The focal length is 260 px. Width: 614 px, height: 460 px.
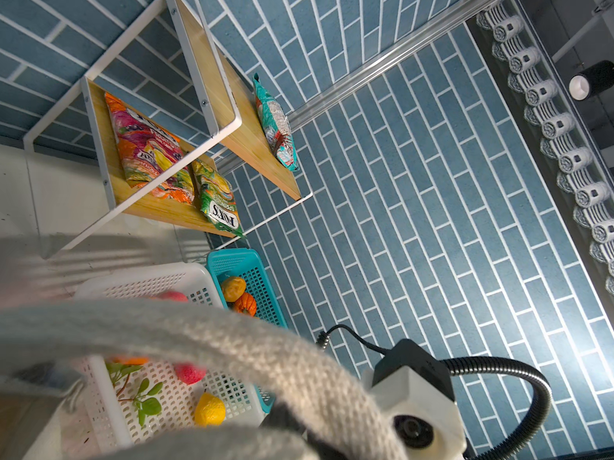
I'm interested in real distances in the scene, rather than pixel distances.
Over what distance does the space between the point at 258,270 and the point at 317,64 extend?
532mm

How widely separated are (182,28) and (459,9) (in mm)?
681

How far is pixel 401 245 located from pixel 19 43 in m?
0.77

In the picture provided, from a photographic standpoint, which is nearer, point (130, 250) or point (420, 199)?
point (130, 250)

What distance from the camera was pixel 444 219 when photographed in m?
0.69

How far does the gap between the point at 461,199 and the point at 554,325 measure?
1.145 feet

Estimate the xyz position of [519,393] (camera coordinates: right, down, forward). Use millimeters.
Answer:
(531, 382, 652)

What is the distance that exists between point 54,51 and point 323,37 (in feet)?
1.49

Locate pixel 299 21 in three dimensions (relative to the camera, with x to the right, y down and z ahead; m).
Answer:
(-0.016, -0.359, 0.514)

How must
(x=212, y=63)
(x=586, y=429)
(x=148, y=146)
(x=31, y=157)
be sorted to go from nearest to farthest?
(x=212, y=63), (x=148, y=146), (x=31, y=157), (x=586, y=429)

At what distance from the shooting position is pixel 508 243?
2.172ft

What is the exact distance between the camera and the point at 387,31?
65.6 centimetres

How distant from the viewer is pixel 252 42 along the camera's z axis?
499mm

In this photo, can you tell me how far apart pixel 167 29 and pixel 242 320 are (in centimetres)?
47.9

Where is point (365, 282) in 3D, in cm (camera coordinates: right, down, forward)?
(16.3, 14.1, 73.7)

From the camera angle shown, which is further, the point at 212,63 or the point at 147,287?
the point at 147,287

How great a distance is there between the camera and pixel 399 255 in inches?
28.28

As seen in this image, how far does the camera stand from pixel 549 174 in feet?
2.14

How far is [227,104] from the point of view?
32.1cm

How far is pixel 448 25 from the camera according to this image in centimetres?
68.7

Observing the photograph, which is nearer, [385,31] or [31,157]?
[31,157]

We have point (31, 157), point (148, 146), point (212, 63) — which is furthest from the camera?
point (31, 157)

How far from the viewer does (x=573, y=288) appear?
630 millimetres
